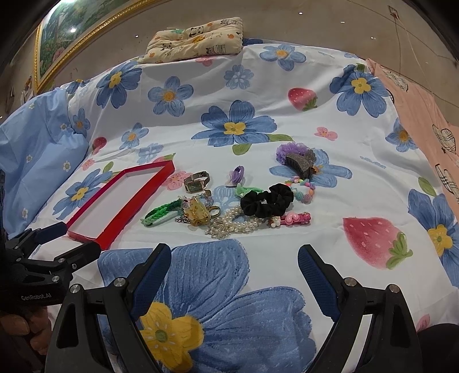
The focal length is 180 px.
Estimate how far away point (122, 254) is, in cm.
19.0
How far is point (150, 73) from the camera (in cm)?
51.7
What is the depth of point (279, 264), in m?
0.181
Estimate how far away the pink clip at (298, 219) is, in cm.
25.5
